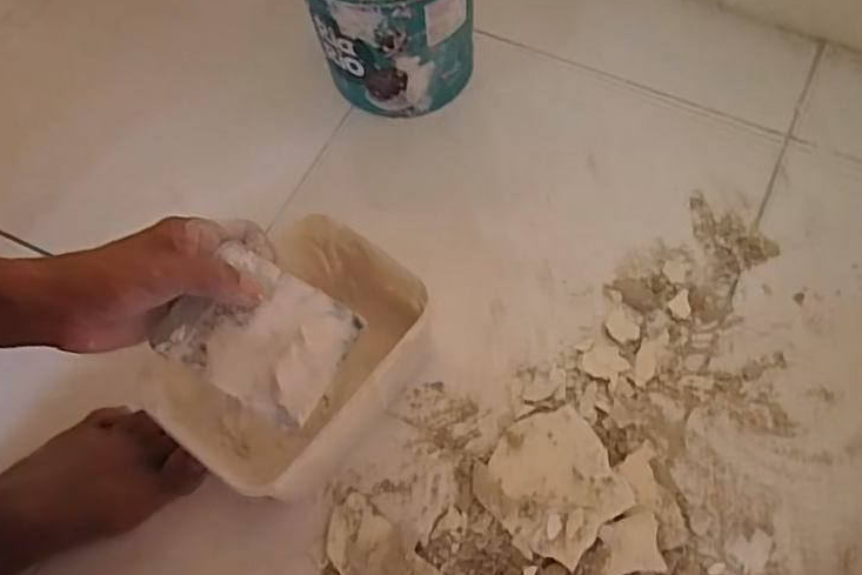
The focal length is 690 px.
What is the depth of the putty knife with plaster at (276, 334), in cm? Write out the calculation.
Edge pixels: (173, 304), (323, 401)
Real size ≈ 10.8 cm
Apparent size = √((323 - 173)² + (401 - 304)²) = 179 px
Depth = focal length · real size / apparent size = 690 · 10.8 / 179 = 41.6 cm
